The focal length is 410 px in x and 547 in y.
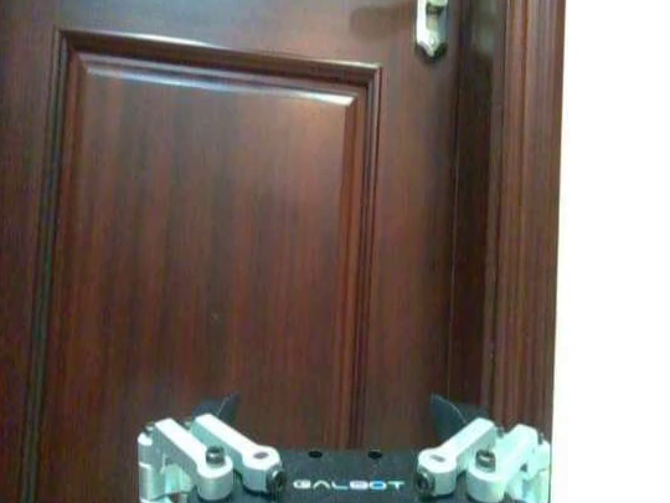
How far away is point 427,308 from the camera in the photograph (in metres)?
0.558

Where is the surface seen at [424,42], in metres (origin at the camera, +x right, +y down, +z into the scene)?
(0.125, -0.217, 0.571)

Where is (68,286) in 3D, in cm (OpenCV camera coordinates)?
(-34.4, 3.4, 49.9)

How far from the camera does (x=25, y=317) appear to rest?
48.7 centimetres

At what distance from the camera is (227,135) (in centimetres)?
53.7

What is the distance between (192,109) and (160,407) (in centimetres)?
29.8

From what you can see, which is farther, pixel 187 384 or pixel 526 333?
pixel 187 384

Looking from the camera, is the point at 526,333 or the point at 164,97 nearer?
the point at 526,333

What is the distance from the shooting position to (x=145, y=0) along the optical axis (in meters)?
0.529

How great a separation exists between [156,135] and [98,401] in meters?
0.271

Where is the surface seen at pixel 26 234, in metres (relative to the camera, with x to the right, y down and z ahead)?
(-0.394, -0.017, 0.493)

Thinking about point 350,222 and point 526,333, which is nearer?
point 526,333

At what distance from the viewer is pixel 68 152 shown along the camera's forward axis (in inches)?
19.97

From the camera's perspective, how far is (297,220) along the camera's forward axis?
21.43 inches

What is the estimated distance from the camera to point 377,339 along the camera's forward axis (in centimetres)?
54.9

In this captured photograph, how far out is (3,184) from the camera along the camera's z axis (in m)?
0.491

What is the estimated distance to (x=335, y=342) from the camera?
21.42 inches

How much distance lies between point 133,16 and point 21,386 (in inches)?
15.21

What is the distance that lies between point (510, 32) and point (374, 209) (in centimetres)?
22.5

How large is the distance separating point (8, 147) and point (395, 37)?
52.2cm

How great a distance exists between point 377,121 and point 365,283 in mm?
169
